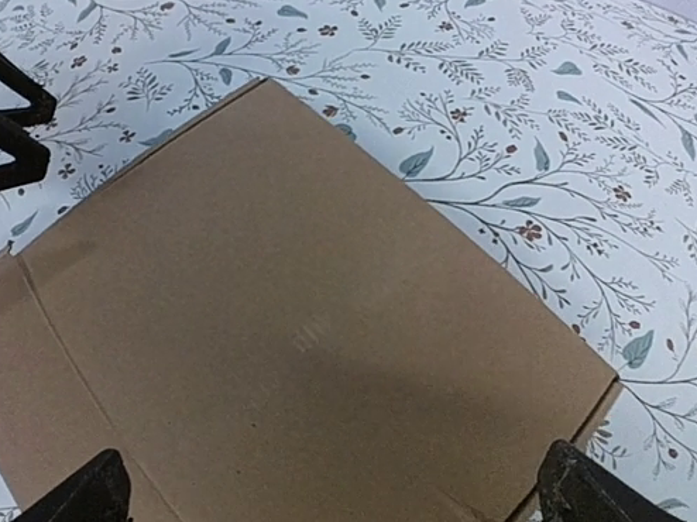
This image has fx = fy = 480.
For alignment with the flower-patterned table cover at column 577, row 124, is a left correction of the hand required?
no

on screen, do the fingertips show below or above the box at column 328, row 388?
Below.

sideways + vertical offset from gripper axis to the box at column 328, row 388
0.1 centimeters left, then 5.2 centimeters down.

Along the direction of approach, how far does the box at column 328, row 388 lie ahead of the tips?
8.4 centimeters forward.

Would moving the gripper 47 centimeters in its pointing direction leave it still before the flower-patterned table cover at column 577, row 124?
no

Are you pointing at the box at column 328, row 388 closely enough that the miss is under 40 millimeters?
no

